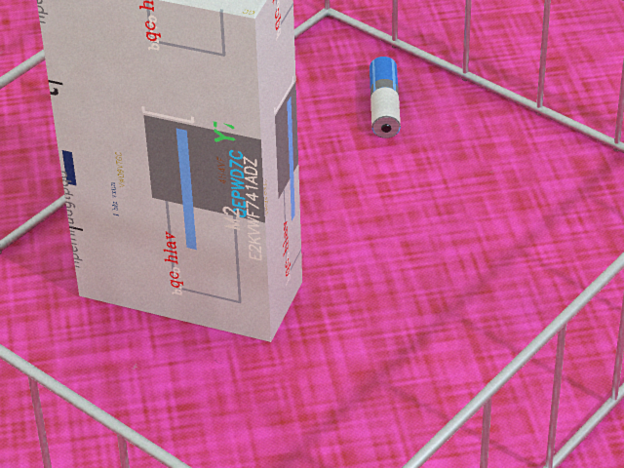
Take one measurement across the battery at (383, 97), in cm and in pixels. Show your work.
True size ≈ 1.4 cm
Edge pixels: (370, 98), (397, 96)
Size in the image = √((397 - 370)² + (98 - 96)²) = 27 px
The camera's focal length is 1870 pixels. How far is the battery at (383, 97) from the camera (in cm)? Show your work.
Depth = focal length · true size / size in the image = 1870 · 1.4 / 27 = 97.0 cm
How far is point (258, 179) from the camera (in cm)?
76.7
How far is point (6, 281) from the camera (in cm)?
86.3
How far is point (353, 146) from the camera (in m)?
0.93
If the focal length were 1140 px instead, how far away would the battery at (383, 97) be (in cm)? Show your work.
Depth = focal length · true size / size in the image = 1140 · 1.4 / 27 = 59.1 cm
